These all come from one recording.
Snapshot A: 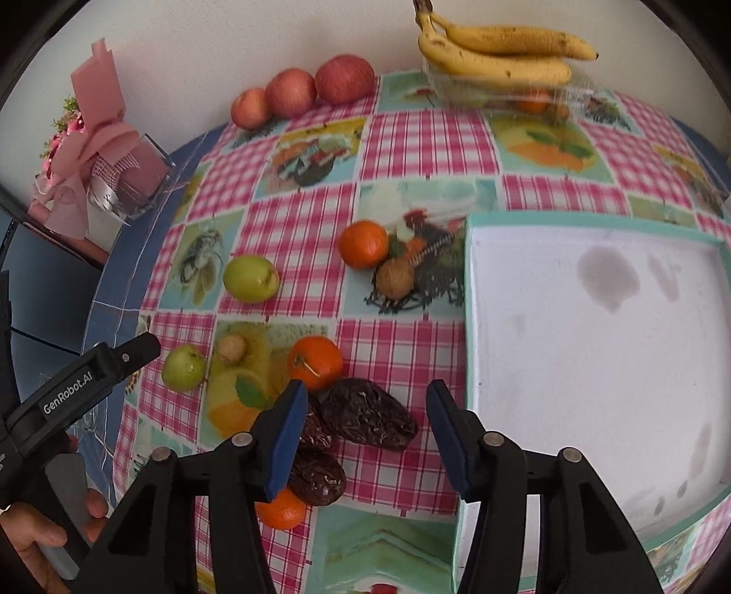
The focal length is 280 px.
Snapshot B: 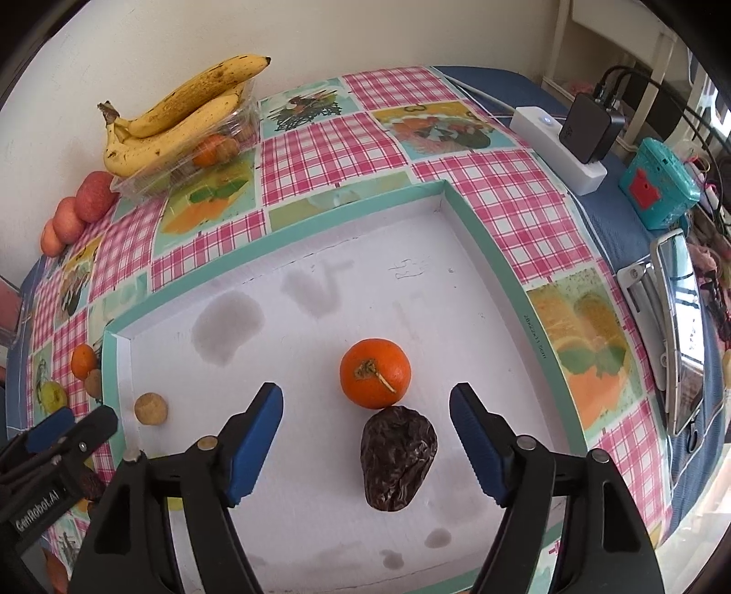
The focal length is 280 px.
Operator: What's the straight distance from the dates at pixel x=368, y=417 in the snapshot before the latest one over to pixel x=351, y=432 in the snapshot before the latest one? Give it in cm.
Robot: 1.3
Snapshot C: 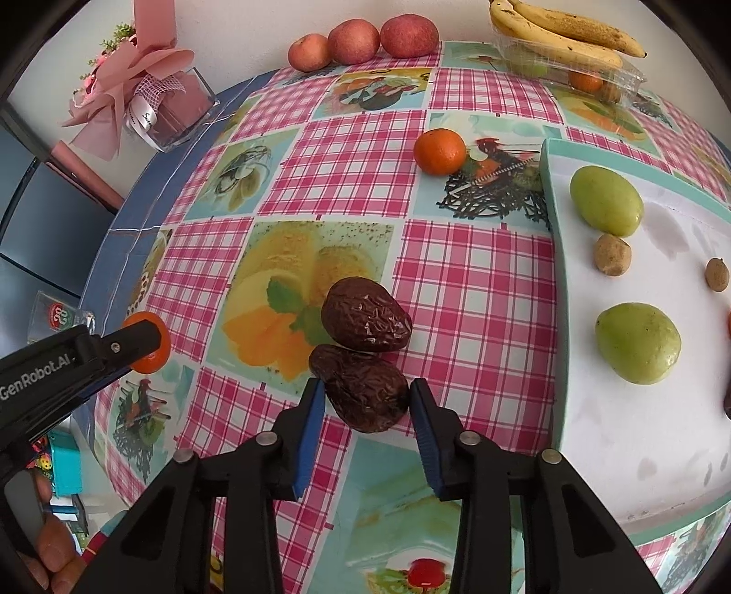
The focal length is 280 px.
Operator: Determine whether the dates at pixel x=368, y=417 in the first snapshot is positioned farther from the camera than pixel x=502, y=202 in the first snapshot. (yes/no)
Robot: no
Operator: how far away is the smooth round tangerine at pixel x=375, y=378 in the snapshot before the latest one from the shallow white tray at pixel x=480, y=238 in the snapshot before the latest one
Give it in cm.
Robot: 10.6
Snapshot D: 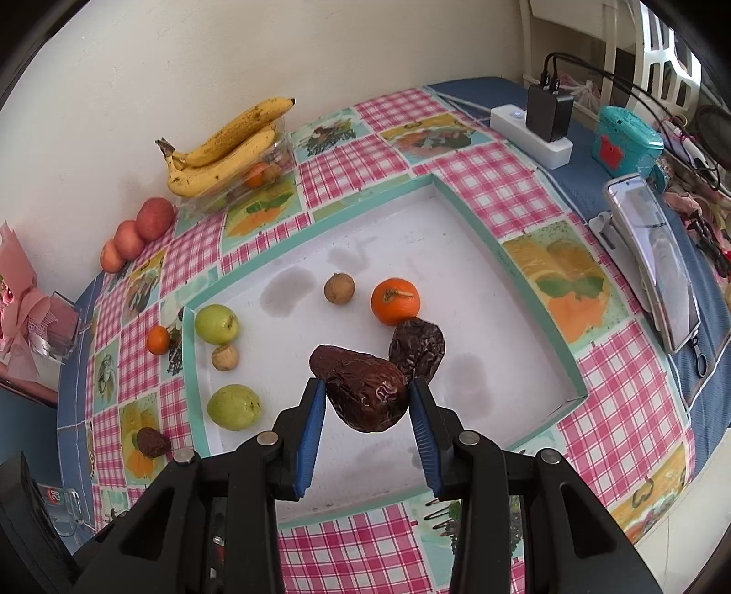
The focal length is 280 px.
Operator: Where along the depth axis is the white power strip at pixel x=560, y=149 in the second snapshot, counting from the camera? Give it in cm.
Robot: 18.6
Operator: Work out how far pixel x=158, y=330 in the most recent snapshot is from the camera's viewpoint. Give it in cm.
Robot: 27.0
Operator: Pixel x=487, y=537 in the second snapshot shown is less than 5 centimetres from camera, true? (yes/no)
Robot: no
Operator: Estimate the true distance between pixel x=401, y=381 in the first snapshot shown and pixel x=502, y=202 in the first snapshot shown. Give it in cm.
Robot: 15.5
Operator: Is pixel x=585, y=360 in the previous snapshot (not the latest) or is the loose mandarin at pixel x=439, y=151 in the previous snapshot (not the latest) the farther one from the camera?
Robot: loose mandarin at pixel x=439, y=151 in the previous snapshot (not the latest)
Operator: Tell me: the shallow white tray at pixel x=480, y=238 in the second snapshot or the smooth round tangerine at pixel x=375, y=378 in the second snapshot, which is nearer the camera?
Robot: smooth round tangerine
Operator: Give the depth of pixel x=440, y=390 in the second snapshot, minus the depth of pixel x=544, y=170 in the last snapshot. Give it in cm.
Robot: -8.6
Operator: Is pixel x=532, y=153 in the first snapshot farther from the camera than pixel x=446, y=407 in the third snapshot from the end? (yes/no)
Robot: yes
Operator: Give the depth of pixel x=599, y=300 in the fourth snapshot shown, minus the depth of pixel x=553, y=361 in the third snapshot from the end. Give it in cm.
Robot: 5.5
